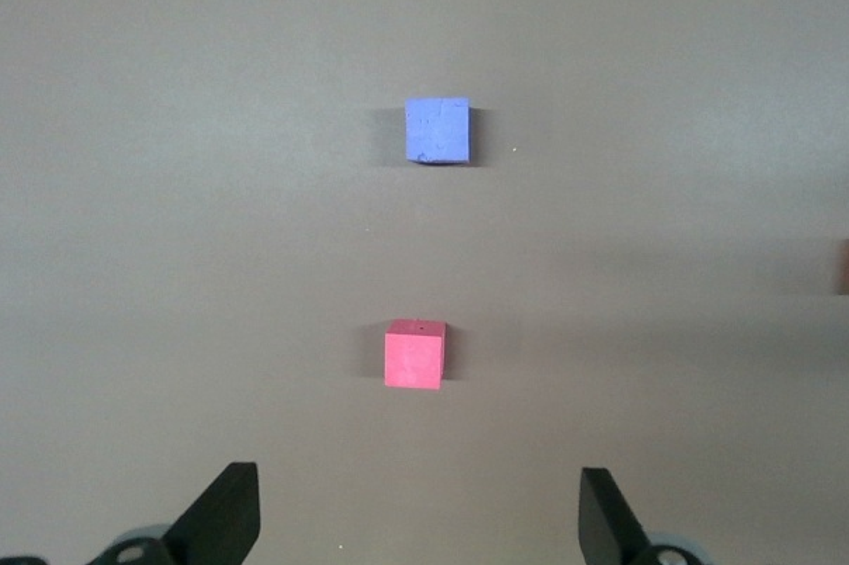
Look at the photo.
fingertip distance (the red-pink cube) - 41.3cm
